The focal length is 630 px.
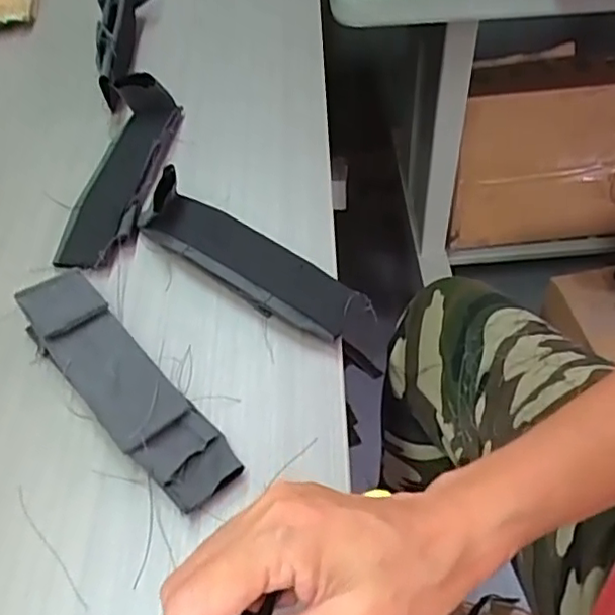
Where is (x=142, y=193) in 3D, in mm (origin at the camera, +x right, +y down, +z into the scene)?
(-133, -91, 507)

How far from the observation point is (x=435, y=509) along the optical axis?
252mm

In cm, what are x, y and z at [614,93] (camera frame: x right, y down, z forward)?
(50.1, -34.9, 103.2)

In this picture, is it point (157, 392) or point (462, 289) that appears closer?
point (157, 392)

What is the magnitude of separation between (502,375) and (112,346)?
315mm

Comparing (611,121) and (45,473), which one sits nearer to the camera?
(45,473)

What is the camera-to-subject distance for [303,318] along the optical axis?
0.411 metres

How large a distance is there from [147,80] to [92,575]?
39.8 cm

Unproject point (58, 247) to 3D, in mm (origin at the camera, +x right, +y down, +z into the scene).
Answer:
(-189, -46, 478)

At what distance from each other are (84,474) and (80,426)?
3.3 centimetres

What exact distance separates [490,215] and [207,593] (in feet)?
3.638

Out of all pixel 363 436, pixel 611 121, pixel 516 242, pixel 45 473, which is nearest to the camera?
pixel 45 473

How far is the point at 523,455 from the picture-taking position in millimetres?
272

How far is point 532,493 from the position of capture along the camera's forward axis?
0.842 ft

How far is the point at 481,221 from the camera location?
1224 mm

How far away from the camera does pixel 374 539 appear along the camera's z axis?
226 mm

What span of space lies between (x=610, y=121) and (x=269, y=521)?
1.084 m

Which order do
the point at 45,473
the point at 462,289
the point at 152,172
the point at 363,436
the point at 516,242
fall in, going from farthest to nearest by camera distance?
the point at 516,242, the point at 363,436, the point at 462,289, the point at 152,172, the point at 45,473

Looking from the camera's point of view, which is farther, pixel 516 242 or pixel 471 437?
pixel 516 242

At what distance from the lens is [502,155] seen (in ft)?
3.657

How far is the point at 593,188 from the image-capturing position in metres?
1.182

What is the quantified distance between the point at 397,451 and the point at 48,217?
396 mm

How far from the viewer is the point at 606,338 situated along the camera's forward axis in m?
1.074
